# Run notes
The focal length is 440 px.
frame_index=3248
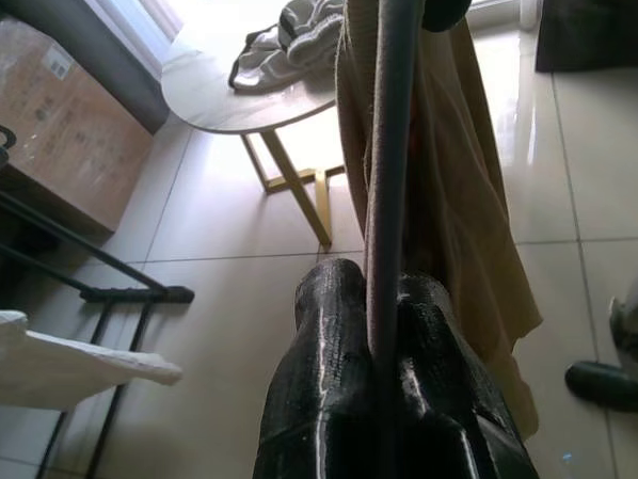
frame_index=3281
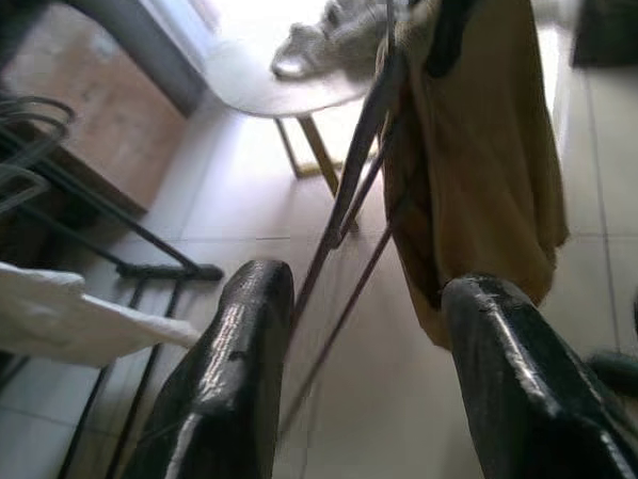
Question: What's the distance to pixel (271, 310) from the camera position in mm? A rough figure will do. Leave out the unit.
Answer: 79

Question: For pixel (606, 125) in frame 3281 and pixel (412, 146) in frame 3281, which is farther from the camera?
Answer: pixel (606, 125) in frame 3281

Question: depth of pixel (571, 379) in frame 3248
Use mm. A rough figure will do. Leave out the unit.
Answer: 708

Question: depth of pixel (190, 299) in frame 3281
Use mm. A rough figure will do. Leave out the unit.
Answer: 1203

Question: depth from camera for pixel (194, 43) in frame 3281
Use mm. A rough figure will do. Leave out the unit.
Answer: 1449

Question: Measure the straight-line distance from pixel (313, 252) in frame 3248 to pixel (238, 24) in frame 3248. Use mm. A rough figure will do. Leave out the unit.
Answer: 523

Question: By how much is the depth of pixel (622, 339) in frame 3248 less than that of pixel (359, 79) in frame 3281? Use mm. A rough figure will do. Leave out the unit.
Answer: 278

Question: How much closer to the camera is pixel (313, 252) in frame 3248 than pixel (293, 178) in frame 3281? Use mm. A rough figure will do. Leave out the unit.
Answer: 214

